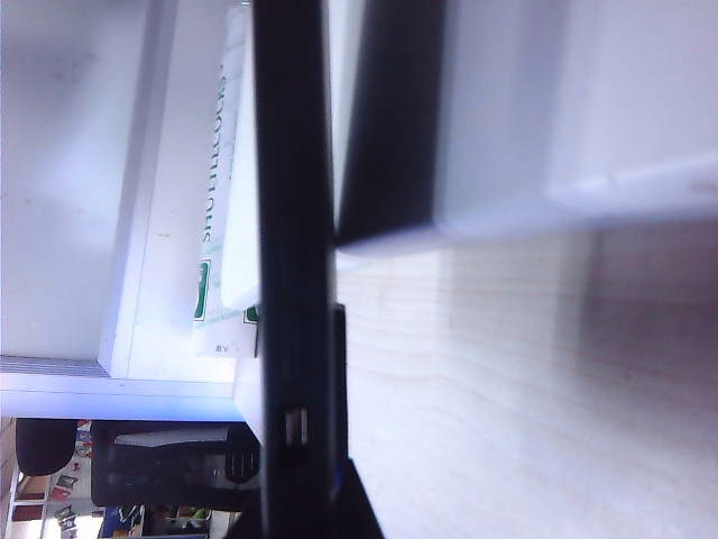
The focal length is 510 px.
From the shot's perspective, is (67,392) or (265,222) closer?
(265,222)

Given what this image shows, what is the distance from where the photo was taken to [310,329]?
3.20 inches

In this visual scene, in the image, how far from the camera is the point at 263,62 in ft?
0.269

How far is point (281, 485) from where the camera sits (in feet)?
0.264

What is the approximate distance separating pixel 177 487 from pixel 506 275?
5.260 ft

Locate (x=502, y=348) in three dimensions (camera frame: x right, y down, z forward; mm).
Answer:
(45, 27, 168)

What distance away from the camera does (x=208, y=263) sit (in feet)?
1.695

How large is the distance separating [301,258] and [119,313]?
58.2cm

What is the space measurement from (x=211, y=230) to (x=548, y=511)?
0.447 m

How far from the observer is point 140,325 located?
60.2cm

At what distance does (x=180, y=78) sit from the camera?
616 millimetres

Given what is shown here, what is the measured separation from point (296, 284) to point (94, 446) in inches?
69.13

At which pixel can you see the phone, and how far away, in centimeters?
[295, 280], 8.1 centimeters

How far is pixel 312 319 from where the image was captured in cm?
8.1

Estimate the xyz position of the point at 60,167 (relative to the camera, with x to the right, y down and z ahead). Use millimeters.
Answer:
(-351, -115, 589)

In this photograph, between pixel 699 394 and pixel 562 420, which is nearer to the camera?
pixel 699 394

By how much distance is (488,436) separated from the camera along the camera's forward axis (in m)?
0.169

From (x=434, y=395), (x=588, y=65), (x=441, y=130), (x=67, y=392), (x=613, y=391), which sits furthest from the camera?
(x=67, y=392)
